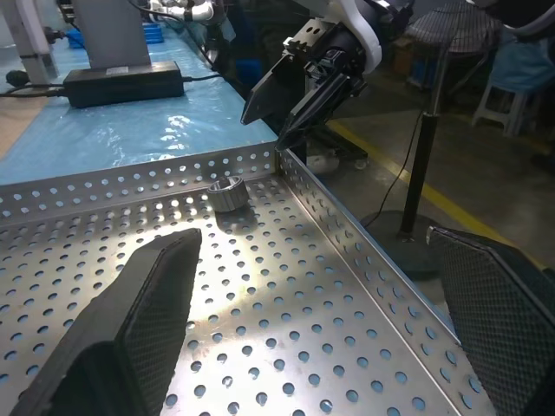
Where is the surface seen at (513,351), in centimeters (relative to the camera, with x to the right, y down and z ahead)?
(4.8, 2.8, 6.8)

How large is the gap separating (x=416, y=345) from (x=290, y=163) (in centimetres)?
20.9

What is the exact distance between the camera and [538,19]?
11.35 inches

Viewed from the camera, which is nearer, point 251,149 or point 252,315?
point 252,315

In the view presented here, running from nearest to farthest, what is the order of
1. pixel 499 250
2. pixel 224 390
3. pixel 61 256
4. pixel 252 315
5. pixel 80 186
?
1. pixel 499 250
2. pixel 224 390
3. pixel 252 315
4. pixel 61 256
5. pixel 80 186

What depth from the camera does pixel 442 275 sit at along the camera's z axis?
0.312ft

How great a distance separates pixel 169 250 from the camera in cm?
8.2

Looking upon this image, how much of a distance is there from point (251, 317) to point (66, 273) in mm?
148

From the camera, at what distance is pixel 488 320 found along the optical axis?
0.247 ft

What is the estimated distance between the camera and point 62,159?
427 mm

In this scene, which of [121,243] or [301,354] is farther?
[121,243]

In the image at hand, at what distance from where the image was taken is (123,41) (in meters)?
0.666

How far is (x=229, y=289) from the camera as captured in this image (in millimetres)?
239

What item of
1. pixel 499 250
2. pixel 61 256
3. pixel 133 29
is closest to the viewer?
pixel 499 250

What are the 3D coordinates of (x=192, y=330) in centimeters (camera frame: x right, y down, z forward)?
(-5.2, 7.4, 21.0)

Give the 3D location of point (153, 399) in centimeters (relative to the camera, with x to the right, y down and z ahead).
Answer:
(-2.5, 3.8, 6.9)

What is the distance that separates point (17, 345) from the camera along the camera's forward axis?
204 millimetres

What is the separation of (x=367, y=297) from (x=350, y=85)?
175 mm

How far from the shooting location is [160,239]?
0.289 ft

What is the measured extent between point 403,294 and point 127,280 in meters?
0.168

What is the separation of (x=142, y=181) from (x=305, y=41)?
201 millimetres

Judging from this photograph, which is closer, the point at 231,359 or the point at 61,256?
the point at 231,359

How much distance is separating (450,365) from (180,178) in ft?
0.913
